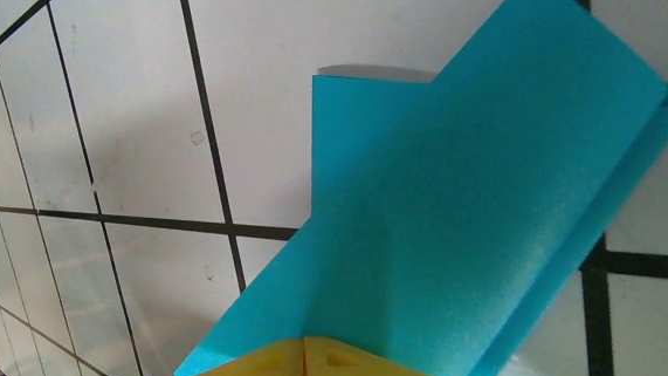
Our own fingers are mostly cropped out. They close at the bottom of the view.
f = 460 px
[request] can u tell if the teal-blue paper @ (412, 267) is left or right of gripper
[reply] right
